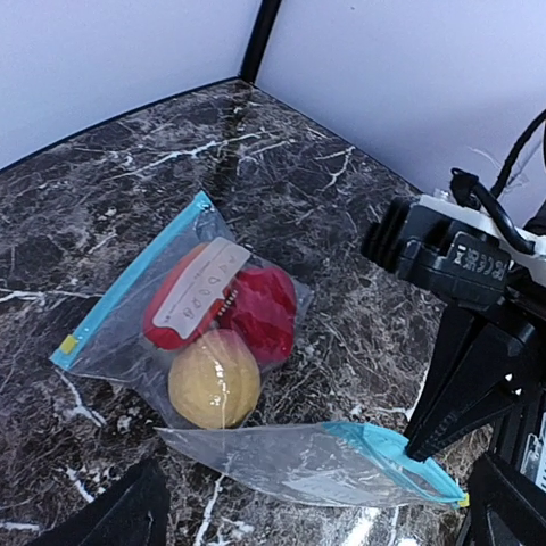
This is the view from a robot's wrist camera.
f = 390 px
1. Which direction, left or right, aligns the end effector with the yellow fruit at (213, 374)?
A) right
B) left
B)
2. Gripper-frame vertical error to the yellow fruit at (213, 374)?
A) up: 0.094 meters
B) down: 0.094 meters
B)
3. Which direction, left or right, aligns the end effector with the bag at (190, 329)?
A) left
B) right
A)
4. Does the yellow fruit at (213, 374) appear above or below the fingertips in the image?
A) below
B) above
B)
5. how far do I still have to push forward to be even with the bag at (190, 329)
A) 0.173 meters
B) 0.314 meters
A)
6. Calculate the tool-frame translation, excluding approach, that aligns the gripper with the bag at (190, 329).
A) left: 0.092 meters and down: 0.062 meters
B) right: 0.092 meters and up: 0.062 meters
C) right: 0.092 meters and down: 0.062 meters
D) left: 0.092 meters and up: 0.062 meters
A)
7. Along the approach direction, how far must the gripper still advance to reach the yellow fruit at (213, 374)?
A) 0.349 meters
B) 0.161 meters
B)
